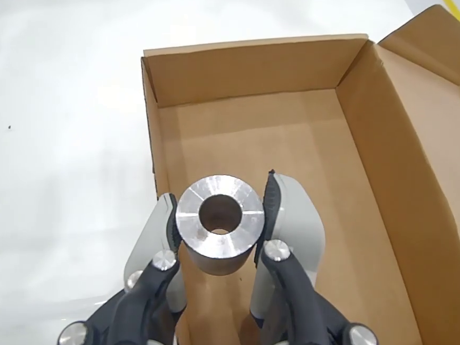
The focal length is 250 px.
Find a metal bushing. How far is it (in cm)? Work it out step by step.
Position in the image: (238, 235)
Edge pixels: (184, 243), (262, 202)
Size in pixels = sqrt((262 - 184)^2 + (243 - 202)^2) = 88 px
True size ≈ 3.8 cm
Depth = focal length * true size / size in pixels = 250 * 3.8 / 88 = 10.8 cm
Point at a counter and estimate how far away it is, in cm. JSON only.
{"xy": [42, 136], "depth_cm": 24.5}
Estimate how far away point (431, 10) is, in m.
0.203
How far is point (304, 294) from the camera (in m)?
0.074
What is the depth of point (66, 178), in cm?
23.5
